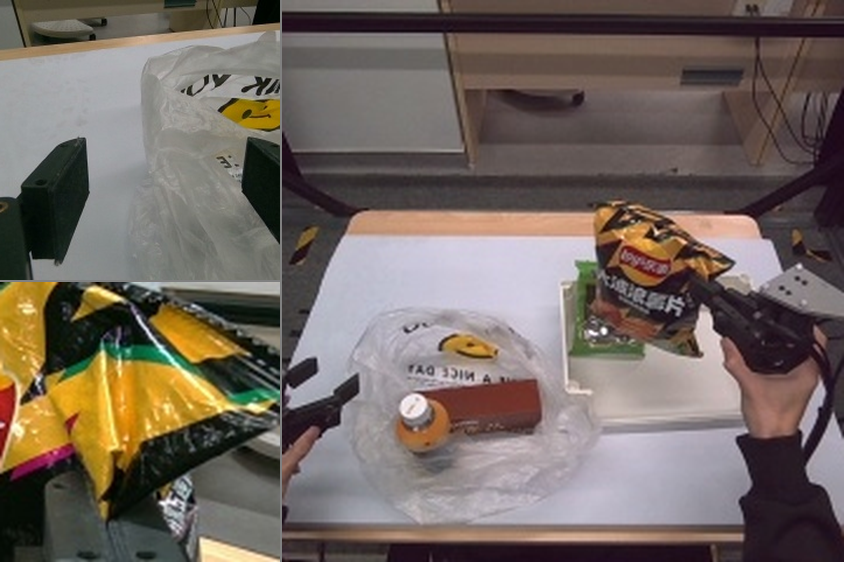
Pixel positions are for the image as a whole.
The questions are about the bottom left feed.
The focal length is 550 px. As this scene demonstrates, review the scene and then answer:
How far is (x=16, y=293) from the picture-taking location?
4.65 inches

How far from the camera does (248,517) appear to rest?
1.703m

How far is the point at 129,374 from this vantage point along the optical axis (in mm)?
101

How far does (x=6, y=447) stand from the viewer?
0.111m

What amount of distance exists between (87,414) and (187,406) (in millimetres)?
18

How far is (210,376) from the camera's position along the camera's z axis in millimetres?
100

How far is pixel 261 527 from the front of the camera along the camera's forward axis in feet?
5.439

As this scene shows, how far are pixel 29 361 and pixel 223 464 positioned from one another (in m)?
1.942

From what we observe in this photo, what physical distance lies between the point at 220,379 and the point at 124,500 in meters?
0.027

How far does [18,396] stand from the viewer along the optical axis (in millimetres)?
110

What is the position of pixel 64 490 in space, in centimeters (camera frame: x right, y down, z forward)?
(-1.4, 1.2, 9.9)

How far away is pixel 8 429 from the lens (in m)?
0.111

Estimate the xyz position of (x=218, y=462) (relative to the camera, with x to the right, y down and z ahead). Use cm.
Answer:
(27.0, 14.8, 203.5)

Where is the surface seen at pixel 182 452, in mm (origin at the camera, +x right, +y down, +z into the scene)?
(7, 5, 95)

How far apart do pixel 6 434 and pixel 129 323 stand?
0.033m

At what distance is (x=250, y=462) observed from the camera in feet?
6.698

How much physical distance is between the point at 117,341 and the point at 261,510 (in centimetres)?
170.6
